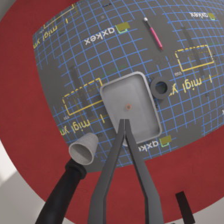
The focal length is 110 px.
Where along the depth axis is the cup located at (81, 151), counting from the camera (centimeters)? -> roughly 28.9cm
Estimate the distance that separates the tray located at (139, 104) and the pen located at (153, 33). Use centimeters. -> roughly 19.9cm
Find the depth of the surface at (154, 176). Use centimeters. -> roughly 136.4cm
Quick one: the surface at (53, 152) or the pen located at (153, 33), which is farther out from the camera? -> the surface at (53, 152)
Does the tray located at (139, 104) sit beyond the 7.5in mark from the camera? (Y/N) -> Y
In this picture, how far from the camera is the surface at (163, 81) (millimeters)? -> roughly 227mm
